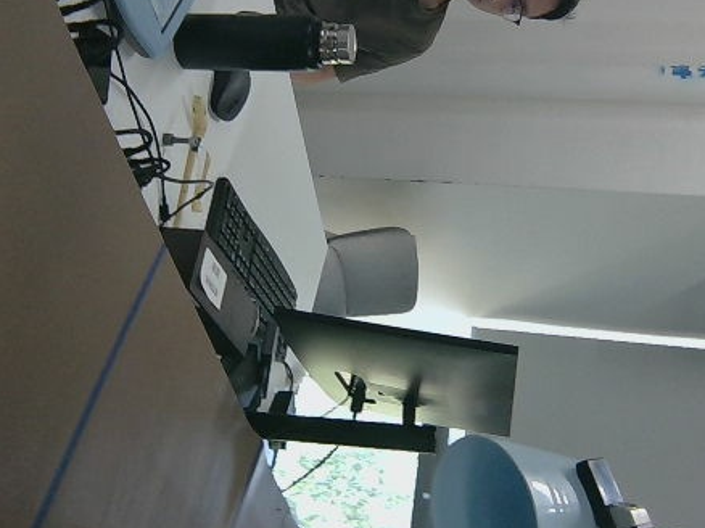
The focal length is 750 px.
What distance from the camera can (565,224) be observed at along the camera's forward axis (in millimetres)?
2375

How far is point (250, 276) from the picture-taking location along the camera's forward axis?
121.5 cm

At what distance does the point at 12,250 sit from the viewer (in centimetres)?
51.4

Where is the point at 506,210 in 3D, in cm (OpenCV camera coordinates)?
(48.9, -17.2, 237.2)

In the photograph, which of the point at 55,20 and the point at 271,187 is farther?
the point at 271,187

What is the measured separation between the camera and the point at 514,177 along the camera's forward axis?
2.311 metres

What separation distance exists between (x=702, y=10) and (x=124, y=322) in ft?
7.941

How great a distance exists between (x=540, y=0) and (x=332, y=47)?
2.796 ft

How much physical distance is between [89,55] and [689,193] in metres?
1.914

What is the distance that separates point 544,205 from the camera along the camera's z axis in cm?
232.4

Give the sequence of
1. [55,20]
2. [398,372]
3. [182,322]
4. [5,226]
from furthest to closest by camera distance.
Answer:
[398,372], [182,322], [55,20], [5,226]

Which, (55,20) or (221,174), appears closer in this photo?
(55,20)

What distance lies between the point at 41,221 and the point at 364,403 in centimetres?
78.6

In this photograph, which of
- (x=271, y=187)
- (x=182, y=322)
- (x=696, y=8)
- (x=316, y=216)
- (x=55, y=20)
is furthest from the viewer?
(x=696, y=8)

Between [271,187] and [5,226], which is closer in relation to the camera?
[5,226]

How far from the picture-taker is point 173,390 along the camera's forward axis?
2.540 feet

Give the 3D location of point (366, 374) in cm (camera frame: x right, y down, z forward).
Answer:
(2.0, 16.3, 111.4)

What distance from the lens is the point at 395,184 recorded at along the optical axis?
7.794 feet

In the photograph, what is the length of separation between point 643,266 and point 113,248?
2153 mm

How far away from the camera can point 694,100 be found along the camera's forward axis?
231.9cm

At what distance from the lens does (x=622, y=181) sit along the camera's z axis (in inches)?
88.51

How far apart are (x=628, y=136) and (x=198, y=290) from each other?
1831mm

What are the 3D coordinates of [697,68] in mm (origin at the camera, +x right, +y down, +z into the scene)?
(1063, -603, 2277)
